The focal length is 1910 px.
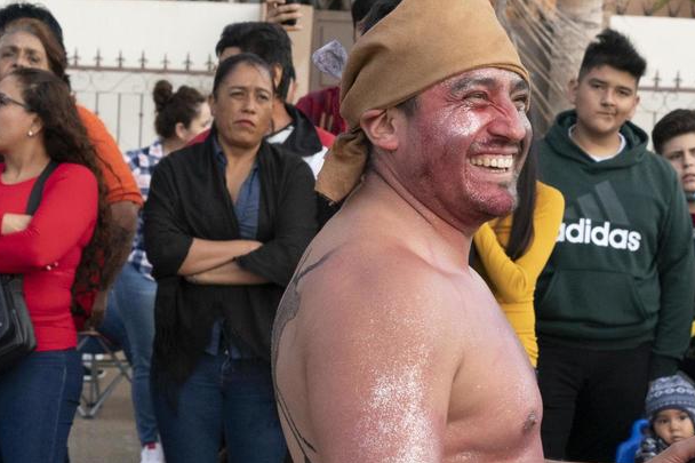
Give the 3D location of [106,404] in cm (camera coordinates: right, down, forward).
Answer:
(-157, 113, 1243)

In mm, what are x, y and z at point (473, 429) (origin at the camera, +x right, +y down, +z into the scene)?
(187, 293, 2821)

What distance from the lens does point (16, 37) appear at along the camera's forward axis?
23.6ft

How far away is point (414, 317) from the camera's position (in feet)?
8.95

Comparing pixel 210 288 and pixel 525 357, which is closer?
pixel 525 357

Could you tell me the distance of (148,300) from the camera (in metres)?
9.47

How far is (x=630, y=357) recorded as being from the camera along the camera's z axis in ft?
23.0

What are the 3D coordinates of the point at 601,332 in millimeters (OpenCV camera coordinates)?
(922, 365, 6920)

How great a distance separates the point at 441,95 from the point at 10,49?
4.47 m

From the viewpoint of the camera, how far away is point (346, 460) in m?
2.63

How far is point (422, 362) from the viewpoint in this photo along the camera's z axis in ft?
8.82

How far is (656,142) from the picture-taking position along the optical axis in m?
8.60

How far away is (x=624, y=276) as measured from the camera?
6947mm

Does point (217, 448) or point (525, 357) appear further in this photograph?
point (217, 448)

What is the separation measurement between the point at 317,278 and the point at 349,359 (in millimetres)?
226

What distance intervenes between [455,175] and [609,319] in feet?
13.3

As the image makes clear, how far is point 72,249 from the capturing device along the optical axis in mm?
6425

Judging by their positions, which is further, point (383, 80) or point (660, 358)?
point (660, 358)

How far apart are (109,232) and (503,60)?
3.80m

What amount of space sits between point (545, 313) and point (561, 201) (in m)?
0.65

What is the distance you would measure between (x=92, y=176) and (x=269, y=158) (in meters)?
0.61
